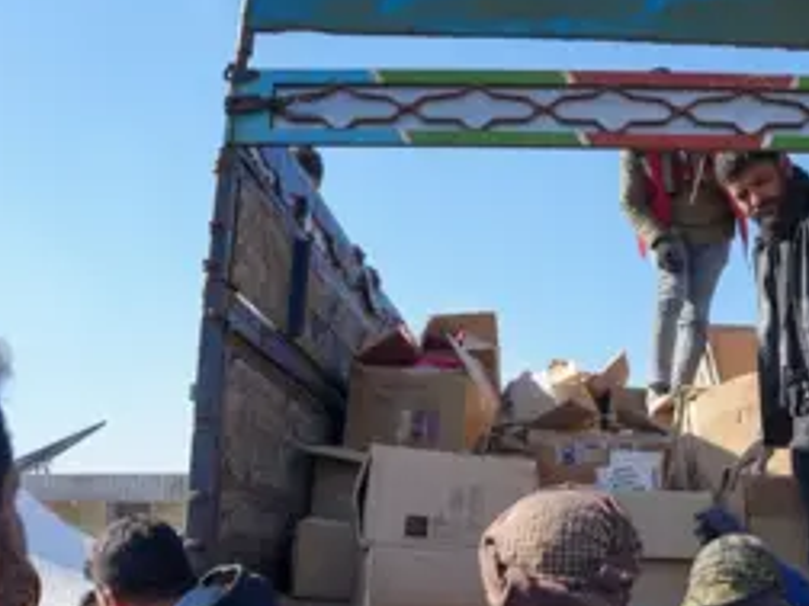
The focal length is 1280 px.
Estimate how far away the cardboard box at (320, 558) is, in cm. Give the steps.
Edge pixels: (324, 517), (324, 600)
Actual span ≈ 23.9 cm
Span in pixels = 600 - 517 = 83 px
Distance = focal length × actual span / span in pixels = 1280 × 23.9 / 83 = 368.6 cm
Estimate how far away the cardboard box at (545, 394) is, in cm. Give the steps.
Edge pixels: (502, 408), (598, 408)
Actual span ≈ 35.4 cm
Span in pixels = 598 - 502 = 96 px
Distance = focal length × actual span / span in pixels = 1280 × 35.4 / 96 = 472.0 cm
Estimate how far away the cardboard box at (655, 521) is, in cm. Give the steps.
Edge pixels: (611, 494), (710, 494)
Actual span ≈ 27.1 cm
Span in pixels = 710 - 611 = 99 px
Distance = focal length × actual span / span in pixels = 1280 × 27.1 / 99 = 350.4 cm
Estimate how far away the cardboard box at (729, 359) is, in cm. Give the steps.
Edge pixels: (713, 323), (713, 385)
Actual span ≈ 27.2 cm
Span in pixels = 385 - 323 = 62 px
Distance = focal length × actual span / span in pixels = 1280 × 27.2 / 62 = 561.5 cm
